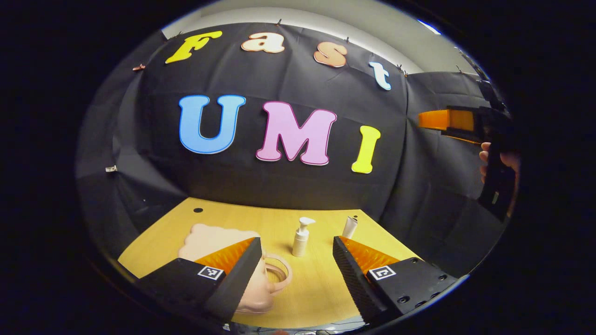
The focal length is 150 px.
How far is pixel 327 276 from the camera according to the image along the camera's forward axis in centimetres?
34.7

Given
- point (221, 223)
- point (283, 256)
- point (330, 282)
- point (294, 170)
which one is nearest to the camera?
point (330, 282)

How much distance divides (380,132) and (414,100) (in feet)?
1.699

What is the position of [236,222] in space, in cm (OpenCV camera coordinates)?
(-28.4, 25.9, 58.0)

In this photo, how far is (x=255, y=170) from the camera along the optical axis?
668 mm

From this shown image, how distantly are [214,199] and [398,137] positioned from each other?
1.159m

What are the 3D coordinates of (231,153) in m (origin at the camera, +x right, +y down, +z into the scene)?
(-0.309, -0.084, 0.616)

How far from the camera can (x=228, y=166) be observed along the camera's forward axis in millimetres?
632

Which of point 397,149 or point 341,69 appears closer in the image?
point 341,69

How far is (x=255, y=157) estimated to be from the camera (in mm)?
648

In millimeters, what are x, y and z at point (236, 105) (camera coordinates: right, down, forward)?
(-278, -318, 551)

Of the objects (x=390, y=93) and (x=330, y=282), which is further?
(x=390, y=93)

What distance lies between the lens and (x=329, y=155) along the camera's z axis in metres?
0.726

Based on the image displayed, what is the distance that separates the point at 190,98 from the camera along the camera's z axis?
1.546ft

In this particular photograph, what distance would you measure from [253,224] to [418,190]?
1.004 metres

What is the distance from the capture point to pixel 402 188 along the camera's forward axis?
858 millimetres

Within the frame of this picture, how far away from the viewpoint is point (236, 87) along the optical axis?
0.526 metres

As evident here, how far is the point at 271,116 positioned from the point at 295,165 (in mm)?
277

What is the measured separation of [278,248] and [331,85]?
84.2cm

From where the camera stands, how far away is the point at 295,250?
0.432 metres

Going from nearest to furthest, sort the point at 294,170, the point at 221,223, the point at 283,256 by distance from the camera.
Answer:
the point at 283,256 → the point at 221,223 → the point at 294,170

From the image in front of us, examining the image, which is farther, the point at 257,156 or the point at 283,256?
the point at 257,156

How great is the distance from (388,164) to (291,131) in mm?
640
